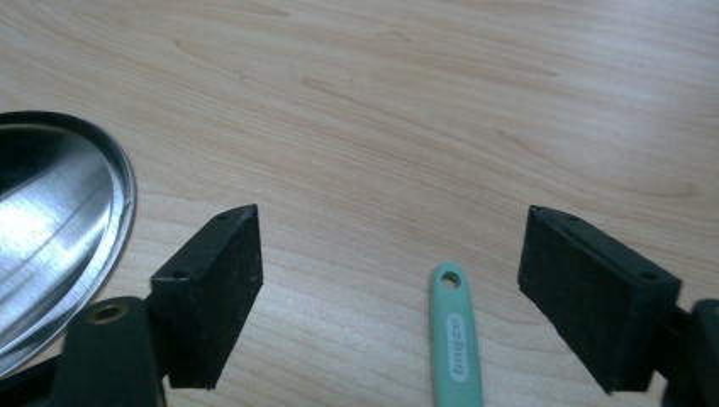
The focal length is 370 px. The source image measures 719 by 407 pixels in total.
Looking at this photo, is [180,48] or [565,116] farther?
[180,48]

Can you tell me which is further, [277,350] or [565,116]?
[565,116]

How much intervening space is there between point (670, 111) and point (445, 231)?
0.158 m

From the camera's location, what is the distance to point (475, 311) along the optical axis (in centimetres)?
15.6

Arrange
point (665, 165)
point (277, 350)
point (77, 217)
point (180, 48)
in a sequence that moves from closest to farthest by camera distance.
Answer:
point (277, 350), point (77, 217), point (665, 165), point (180, 48)

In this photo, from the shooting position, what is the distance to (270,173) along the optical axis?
0.189 m

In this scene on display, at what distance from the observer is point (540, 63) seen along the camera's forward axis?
229mm

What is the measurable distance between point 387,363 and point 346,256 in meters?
0.048

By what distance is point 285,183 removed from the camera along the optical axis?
7.32 inches

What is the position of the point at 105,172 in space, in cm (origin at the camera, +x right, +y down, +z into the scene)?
(-12.6, -1.5, 18.3)

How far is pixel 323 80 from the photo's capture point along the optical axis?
0.221m

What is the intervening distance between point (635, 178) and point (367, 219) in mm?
141

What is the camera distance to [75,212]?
17.3 cm

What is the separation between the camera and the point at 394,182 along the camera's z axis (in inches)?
7.37

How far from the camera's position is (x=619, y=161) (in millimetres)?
194

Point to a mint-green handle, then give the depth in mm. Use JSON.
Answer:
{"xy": [453, 338], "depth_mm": 143}

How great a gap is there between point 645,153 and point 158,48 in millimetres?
293

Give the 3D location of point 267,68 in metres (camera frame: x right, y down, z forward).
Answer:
(-0.056, -0.082, 0.225)
